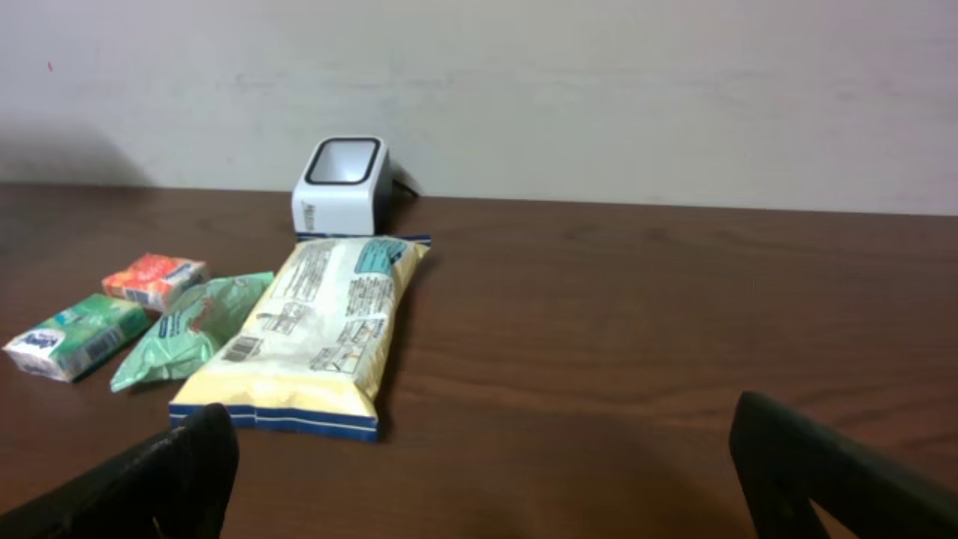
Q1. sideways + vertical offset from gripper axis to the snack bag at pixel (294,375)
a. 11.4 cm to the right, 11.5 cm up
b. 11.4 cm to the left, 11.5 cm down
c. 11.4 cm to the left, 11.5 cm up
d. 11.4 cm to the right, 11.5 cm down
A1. b

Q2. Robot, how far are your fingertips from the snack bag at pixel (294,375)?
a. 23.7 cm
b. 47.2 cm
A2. a

